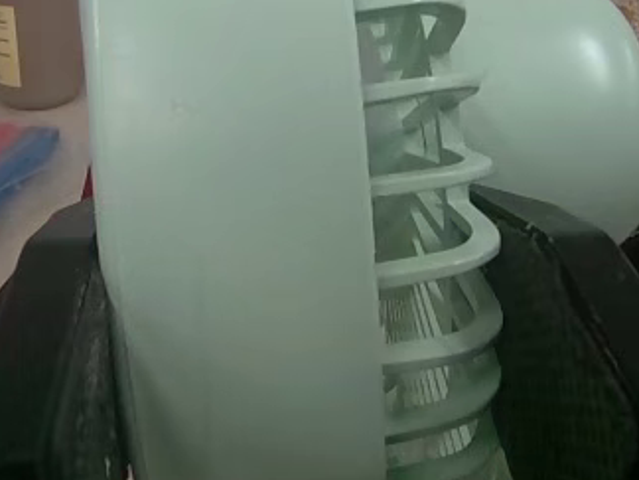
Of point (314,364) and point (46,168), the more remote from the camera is point (46,168).
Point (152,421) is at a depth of 0.07 m.
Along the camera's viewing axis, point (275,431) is 0.07 m out.
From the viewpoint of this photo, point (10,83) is 0.50 m away.
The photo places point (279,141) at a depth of 0.07 m.
